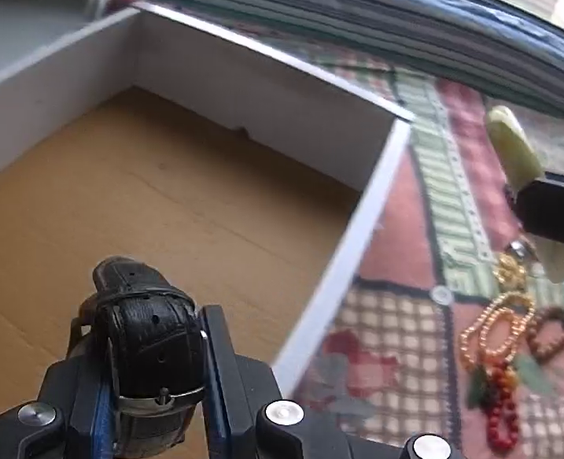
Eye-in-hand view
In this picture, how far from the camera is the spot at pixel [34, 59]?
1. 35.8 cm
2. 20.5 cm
1
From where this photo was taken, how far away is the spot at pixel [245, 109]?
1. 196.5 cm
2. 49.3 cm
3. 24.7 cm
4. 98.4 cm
2
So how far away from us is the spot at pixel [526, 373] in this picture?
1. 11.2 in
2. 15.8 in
2
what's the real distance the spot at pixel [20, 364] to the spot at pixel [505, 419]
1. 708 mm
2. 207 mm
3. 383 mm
3
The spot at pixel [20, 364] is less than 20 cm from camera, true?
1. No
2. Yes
1
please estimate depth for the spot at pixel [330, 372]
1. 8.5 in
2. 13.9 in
2
